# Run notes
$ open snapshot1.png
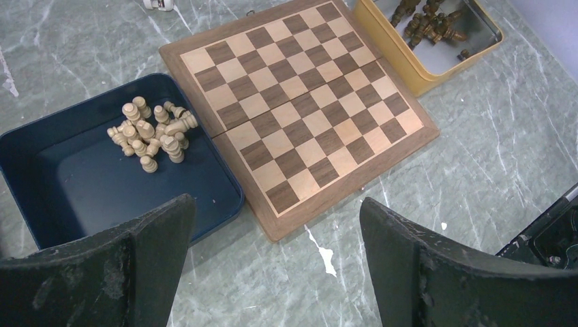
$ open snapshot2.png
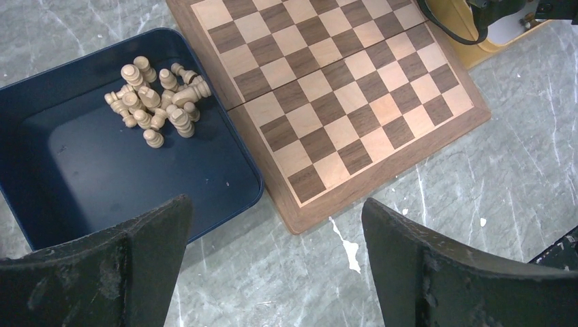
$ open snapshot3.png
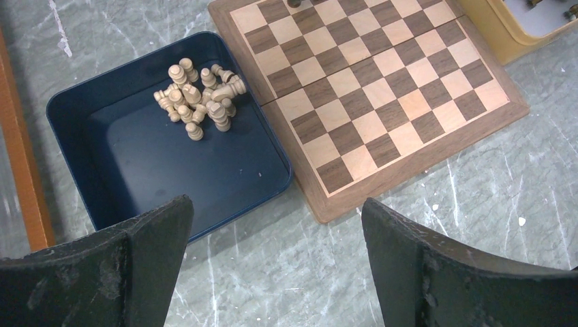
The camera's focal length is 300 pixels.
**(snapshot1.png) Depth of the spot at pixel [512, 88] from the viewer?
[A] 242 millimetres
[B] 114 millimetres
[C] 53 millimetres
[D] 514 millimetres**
D

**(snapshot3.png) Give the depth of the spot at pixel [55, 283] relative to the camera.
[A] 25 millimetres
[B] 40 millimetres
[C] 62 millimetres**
C

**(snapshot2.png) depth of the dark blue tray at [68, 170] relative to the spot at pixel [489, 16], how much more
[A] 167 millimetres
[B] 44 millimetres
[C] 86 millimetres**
C

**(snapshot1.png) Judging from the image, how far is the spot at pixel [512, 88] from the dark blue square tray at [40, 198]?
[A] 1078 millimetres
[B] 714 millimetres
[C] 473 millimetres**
B

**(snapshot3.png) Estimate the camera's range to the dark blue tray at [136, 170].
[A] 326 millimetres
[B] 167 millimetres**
A

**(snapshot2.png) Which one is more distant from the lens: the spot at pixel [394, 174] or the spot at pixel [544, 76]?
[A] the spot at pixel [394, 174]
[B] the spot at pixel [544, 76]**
B

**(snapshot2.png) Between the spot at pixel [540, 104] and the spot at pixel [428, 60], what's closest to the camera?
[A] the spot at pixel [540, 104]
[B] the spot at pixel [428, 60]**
B

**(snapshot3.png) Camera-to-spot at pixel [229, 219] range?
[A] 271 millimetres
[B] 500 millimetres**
A

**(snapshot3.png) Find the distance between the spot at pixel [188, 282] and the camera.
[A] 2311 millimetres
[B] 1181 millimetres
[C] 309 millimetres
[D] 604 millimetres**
C

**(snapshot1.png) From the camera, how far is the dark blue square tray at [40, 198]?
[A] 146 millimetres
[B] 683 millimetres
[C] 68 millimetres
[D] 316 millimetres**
D

